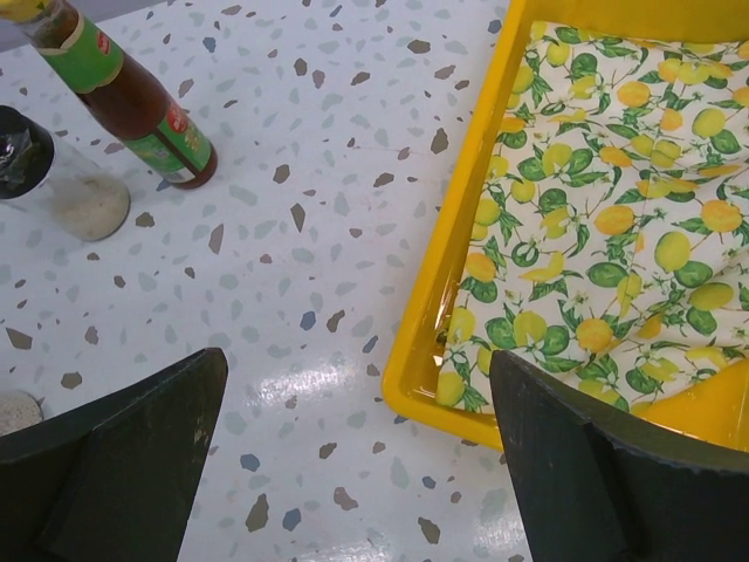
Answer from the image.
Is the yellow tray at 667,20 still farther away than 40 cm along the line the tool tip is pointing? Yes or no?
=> no
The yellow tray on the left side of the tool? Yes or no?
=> no
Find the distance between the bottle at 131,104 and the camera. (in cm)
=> 30.9
